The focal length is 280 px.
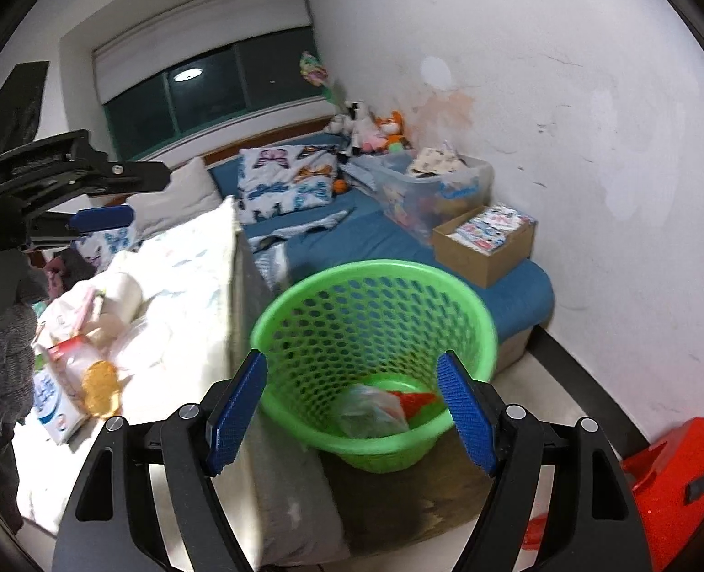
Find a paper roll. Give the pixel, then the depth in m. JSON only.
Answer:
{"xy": [120, 295], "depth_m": 0.309}

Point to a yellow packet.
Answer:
[102,388]

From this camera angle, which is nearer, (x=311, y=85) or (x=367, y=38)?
(x=367, y=38)

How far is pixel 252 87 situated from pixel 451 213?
216.9cm

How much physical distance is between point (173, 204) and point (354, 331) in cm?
149.9

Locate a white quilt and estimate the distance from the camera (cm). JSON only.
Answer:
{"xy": [185, 279], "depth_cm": 40.5}

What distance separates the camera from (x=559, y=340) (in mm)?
728

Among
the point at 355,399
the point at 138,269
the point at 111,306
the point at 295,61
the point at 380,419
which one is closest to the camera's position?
the point at 111,306

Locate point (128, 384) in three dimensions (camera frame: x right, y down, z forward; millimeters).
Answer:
(-259, 116, 236)

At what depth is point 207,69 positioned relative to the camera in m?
1.65

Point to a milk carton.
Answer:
[58,397]

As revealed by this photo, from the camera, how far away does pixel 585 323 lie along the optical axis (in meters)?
0.60

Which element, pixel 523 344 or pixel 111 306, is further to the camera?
pixel 523 344

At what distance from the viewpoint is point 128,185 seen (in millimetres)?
107

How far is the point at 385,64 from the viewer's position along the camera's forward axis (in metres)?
1.09

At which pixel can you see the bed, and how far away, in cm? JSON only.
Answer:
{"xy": [386, 242], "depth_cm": 97.9}

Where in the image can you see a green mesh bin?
(372,306)

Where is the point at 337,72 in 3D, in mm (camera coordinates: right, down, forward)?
(-112, -1603, 1669)

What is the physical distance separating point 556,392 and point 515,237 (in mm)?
554

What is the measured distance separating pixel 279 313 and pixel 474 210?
2.494 feet

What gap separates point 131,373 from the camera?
0.25 meters

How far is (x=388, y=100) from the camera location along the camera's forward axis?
48.54 inches

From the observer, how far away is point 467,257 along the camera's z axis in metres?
0.71
